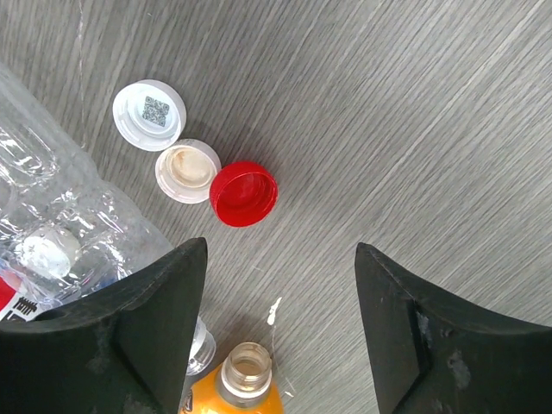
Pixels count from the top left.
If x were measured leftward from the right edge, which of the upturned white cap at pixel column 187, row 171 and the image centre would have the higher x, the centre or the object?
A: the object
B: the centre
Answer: A
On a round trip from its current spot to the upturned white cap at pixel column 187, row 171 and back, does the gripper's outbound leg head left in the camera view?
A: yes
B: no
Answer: A
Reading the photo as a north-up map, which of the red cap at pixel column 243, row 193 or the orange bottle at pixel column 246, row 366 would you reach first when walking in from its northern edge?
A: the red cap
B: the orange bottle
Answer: A
